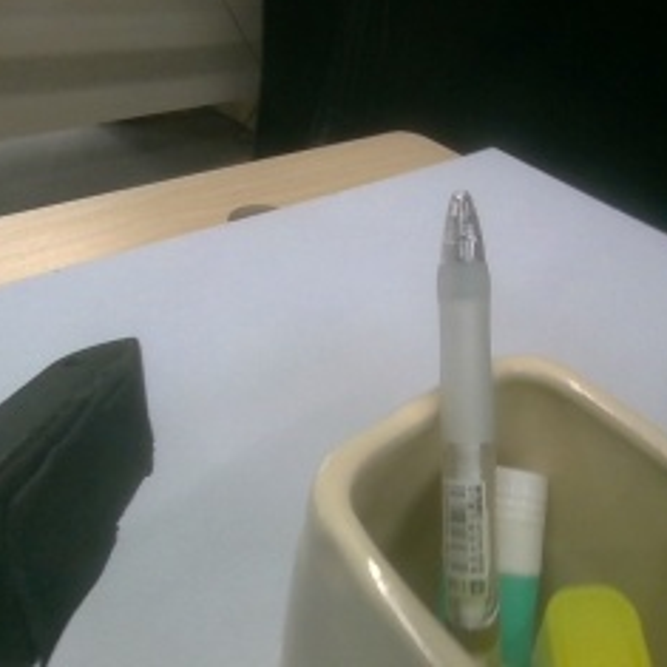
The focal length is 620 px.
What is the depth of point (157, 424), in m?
0.258
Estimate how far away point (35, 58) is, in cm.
130.6
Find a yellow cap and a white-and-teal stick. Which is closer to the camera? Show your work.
Yellow cap: at (588, 625), depth ≈ 9.2 cm
White-and-teal stick: at (520, 552), depth ≈ 15.0 cm
Depths: 9.2 < 15.0
Closer: yellow cap
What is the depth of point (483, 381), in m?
0.134
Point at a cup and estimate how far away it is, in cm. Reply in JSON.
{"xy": [605, 455], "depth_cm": 15.0}
